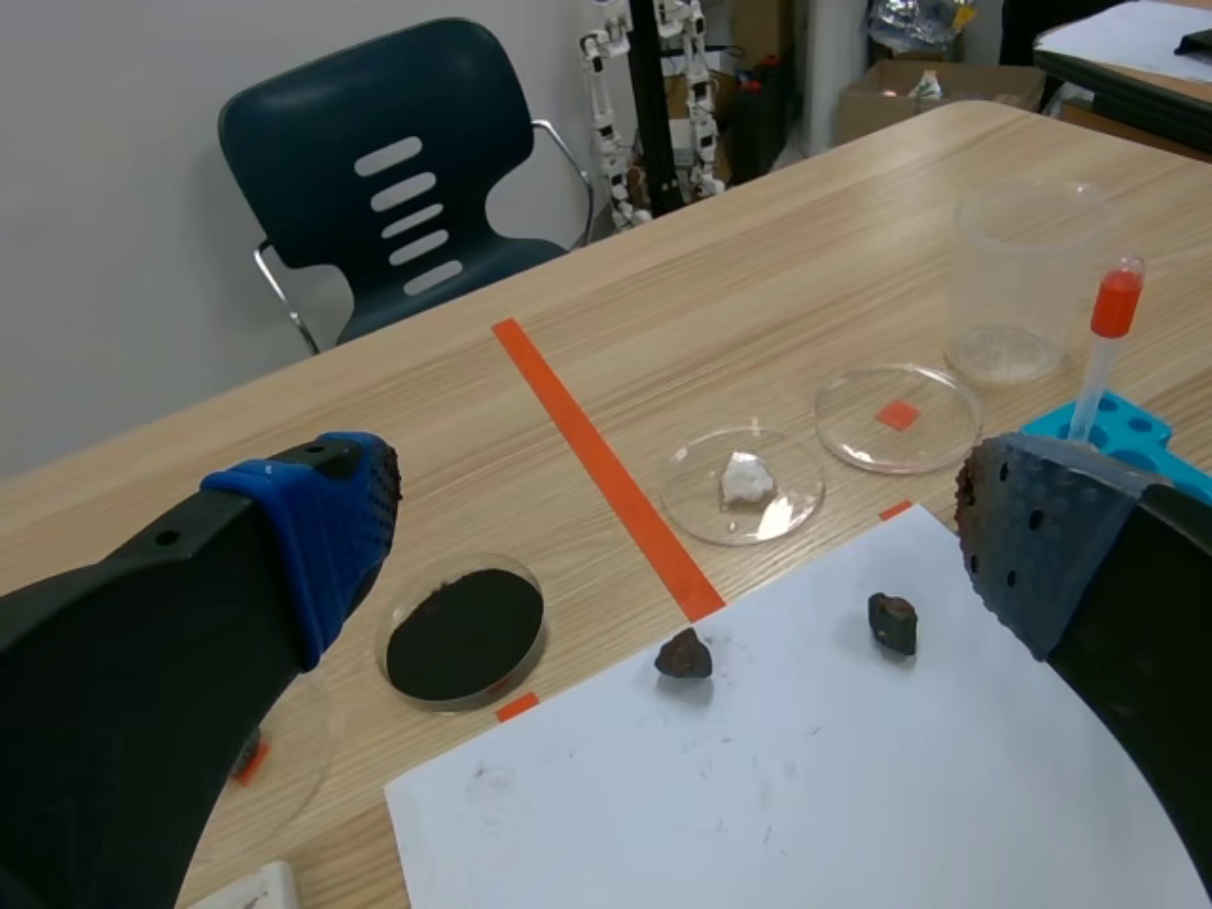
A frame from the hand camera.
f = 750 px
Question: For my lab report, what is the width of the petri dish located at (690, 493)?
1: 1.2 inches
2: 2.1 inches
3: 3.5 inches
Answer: 3

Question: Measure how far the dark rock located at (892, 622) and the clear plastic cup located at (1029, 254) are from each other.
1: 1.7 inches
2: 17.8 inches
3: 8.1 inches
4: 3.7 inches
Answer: 3

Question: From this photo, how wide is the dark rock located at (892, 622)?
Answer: 0.8 inches

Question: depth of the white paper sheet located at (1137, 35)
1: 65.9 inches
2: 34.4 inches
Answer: 2

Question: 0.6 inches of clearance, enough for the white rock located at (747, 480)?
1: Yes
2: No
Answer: 2

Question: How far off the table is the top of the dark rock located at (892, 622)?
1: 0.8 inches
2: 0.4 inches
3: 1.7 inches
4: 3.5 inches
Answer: 1

